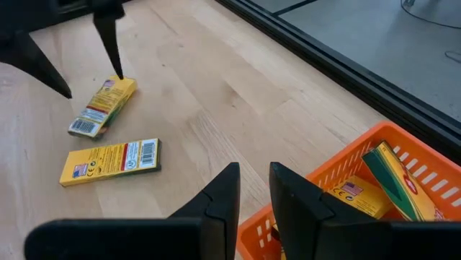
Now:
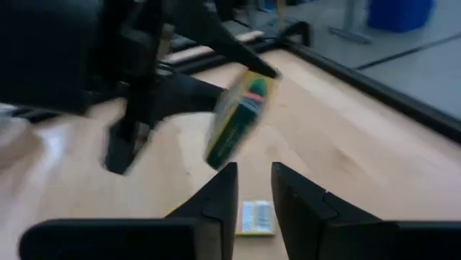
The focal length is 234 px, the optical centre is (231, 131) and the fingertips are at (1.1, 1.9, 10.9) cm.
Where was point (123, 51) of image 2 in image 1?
out of view
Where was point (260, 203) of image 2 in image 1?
[145, 142]
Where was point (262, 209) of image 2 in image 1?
[147, 147]
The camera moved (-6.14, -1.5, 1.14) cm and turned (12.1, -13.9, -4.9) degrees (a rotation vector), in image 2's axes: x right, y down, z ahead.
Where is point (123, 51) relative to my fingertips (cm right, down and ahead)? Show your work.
In image 1: out of view, so can't triangulate
Depth ≈ 12.9 cm
Right of the camera = (x − centre x) × depth ÷ focal length = (123 − 231) × 12.9 ÷ 234 = -6.0 cm
Down from the camera = (y − centre y) × depth ÷ focal length = (51 − 131) × 12.9 ÷ 234 = -4.4 cm
Offset = (right, down, depth) − fingertips = (-6.0, -4.4, 12.9) − (1.1, 1.9, 10.9) = (-7.1, -6.3, 2.0) cm
Between the fingers? no
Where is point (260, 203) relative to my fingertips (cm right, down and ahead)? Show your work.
In image 1: (145, 142)
Lens distortion: small
Corrected for the turn = (145, 142) rotated by (-12.1, 13.9, 4.9) degrees = (201, 186)
Shift in x = 201 − 260 = -59 px
Pixels from centre = 201 − 231 = -30 px
Depth = (focal length × move right − pixels from centre × move ahead) ÷ shift = (234 × (-6.14) − (-30) × 1.14) ÷ (-59) = (-1436.76 − (-34.2)) ÷ (-59) = -1402.56 ÷ (-59) = 23.8 cm
Right of the camera = (x − centre x) × depth ÷ focal length = (260 − 231) × 23.8 ÷ 234 = 2.9 cm
Down from the camera = (y − centre y) × depth ÷ focal length = (203 − 131) × 23.8 ÷ 234 = 7.3 cm
Offset = (right, down, depth) − fingertips = (2.9, 7.3, 23.8) − (1.1, 1.9, 10.9) = (1.8, 5.4, 12.9) cm
Between the fingers? no
